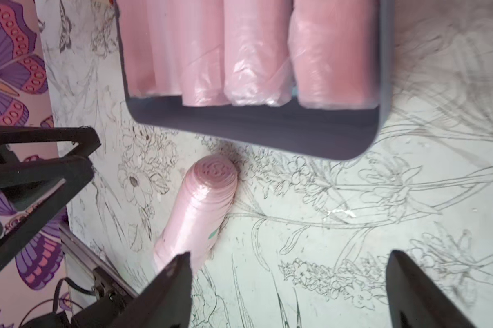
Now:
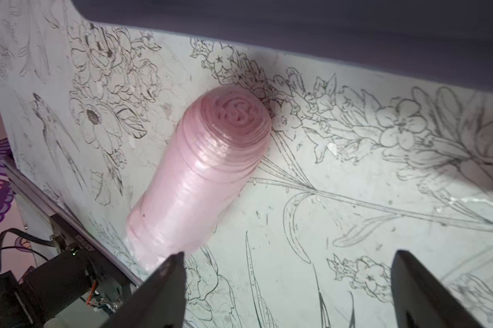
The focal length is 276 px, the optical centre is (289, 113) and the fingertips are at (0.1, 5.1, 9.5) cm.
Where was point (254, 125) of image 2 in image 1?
[225, 176]
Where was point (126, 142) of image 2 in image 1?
[155, 198]
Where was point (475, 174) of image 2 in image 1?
[334, 195]
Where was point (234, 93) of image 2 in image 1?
[215, 158]
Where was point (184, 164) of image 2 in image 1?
[185, 200]
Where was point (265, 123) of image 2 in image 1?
[232, 175]
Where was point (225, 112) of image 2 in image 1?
[208, 170]
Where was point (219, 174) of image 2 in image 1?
[204, 205]
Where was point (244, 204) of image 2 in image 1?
[228, 234]
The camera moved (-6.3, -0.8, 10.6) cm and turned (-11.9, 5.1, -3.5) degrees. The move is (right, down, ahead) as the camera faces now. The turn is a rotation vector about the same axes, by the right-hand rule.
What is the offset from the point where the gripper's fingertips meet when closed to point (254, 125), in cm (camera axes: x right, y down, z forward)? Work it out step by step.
In image 1: (225, 176)
Lens distortion: small
Without the rotation = (225, 176) rotated by (11.9, -5.1, 3.5) degrees = (198, 114)
Disparity in x = 198 - 254 = -56 px
Pixels from centre = 198 - 289 = -91 px
Depth = (focal length * move right - pixels from centre * move ahead) / disparity = (276 * (-6.3) - (-91) * 10.6) / (-56) = (-1738.8 - (-964.6)) / (-56) = -774.2 / (-56) = 13.8 cm
Right of the camera = (x - centre x) * depth / focal length = (254 - 289) * 13.8 / 276 = -1.8 cm
Down from the camera = (y - centre y) * depth / focal length = (125 - 113) * 13.8 / 276 = 0.6 cm
From the fingertips = (right, down, depth) - fingertips = (-1.8, 0.6, 13.8) - (0.1, 5.1, 9.5) = (-1.9, -4.5, 4.3) cm
Between the fingers? no
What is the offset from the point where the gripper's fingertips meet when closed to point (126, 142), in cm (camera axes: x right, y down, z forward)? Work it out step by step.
In image 1: (155, 198)
Lens distortion: small, but non-square pixels can throw off triangulation
Depth by eye: about 26.2 cm
Right of the camera: about -15.5 cm
Down from the camera: about 2.6 cm
From the fingertips = (right, down, depth) - fingertips = (-15.5, 2.6, 26.2) - (0.1, 5.1, 9.5) = (-15.6, -2.5, 16.7) cm
Between the fingers? no
